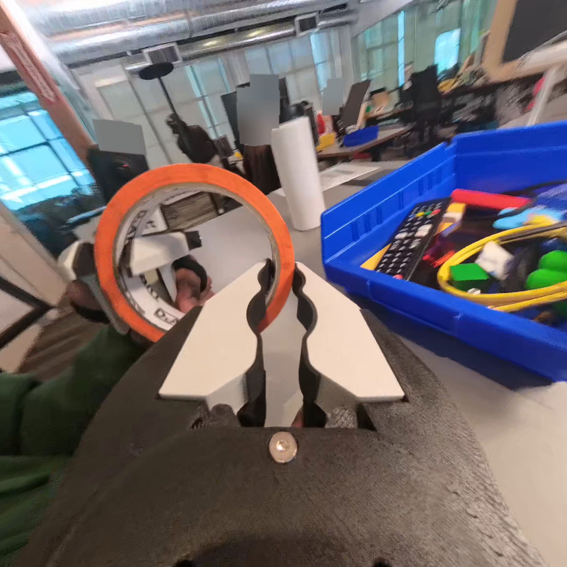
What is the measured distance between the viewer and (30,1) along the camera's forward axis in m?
2.754

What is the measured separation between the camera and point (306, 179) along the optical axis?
1.411 ft

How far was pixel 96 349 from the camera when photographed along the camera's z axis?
0.258 meters

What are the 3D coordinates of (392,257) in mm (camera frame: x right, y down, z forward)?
(123, -30, 270)

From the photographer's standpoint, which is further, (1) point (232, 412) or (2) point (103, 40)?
(2) point (103, 40)

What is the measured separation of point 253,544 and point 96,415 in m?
0.048

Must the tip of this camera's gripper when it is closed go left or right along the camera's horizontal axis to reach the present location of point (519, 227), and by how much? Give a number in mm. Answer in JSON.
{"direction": "right", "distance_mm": 260}

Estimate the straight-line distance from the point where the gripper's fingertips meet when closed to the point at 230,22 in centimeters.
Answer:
623.6

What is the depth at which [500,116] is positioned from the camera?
313.3 centimetres

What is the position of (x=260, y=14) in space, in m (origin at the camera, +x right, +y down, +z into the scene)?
(-0.421, -4.886, 4.318)

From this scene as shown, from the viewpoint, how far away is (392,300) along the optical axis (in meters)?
0.214

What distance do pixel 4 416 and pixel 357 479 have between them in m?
0.392

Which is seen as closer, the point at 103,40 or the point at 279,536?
the point at 279,536

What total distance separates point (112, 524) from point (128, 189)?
114 mm

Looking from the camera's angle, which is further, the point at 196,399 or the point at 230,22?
the point at 230,22

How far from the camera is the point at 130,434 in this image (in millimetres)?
56

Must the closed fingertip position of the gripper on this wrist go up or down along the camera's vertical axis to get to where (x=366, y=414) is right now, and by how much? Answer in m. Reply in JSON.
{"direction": "down", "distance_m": 0.048}

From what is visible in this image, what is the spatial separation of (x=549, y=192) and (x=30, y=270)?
168.33 inches

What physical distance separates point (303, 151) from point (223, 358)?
419 mm

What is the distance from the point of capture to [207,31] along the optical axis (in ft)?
13.850

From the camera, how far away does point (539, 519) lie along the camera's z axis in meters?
0.118

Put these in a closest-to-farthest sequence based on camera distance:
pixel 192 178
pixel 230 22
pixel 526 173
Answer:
pixel 192 178 → pixel 526 173 → pixel 230 22

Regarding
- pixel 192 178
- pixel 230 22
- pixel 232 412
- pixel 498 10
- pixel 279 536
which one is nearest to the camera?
pixel 279 536

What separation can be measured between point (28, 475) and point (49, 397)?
0.255ft

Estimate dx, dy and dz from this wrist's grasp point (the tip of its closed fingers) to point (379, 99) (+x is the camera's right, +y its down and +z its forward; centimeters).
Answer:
(176.1, -338.2, 422.9)

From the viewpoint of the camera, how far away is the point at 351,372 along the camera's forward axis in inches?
2.78

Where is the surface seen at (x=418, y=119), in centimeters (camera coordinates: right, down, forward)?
(197.1, -239.9, 348.5)
